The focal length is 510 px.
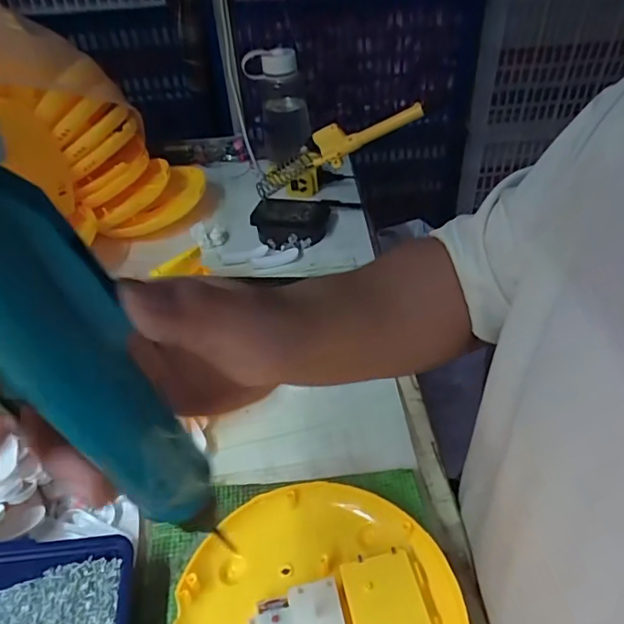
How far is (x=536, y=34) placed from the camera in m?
1.47

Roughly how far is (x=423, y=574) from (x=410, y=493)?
0.07 m

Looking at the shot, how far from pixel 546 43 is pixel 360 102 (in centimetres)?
56.4

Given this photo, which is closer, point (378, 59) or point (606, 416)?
point (606, 416)

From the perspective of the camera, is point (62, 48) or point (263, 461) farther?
point (62, 48)

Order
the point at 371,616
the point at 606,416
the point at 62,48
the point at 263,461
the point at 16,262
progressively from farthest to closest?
the point at 62,48, the point at 263,461, the point at 371,616, the point at 606,416, the point at 16,262

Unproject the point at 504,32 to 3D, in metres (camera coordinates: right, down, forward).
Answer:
(0.548, -0.795, 1.455)

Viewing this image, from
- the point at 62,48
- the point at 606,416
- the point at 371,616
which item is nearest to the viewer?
the point at 606,416

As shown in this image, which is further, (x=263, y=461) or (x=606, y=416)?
(x=263, y=461)

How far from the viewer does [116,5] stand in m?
1.25

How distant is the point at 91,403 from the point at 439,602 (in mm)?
277

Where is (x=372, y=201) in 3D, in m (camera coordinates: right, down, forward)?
(0.205, -0.372, 1.726)

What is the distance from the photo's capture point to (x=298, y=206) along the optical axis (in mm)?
735

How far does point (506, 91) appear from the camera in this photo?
1.54m

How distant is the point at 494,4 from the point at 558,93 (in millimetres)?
349

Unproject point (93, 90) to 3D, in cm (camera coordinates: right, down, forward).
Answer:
(-30.0, -30.5, 70.3)

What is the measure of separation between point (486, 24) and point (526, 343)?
1443 millimetres

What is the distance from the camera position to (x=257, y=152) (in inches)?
36.17

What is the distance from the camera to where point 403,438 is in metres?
0.47

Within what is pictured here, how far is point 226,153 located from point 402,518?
0.74 meters

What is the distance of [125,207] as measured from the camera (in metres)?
0.73

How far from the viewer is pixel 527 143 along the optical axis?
1.64m

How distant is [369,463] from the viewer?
18.12 inches
